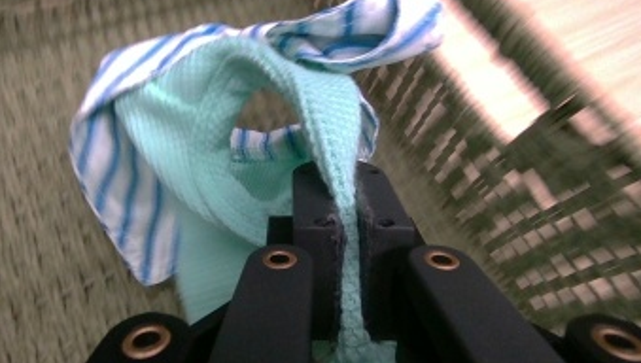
cloth position in the image = 210,120
